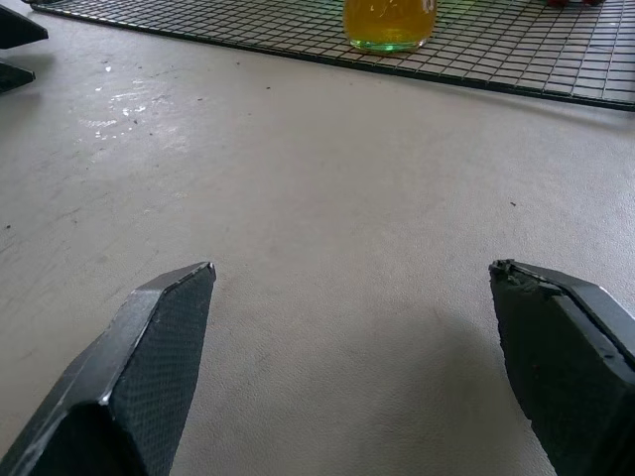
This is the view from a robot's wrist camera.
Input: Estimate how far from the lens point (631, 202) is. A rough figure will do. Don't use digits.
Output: Thirteen centimetres.
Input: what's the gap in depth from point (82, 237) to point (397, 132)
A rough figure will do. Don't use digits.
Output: Four centimetres.
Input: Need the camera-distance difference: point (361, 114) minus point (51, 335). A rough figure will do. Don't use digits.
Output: Eight centimetres.
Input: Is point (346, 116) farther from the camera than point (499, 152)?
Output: Yes.
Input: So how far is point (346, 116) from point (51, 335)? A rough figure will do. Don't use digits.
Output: Fifteen centimetres.
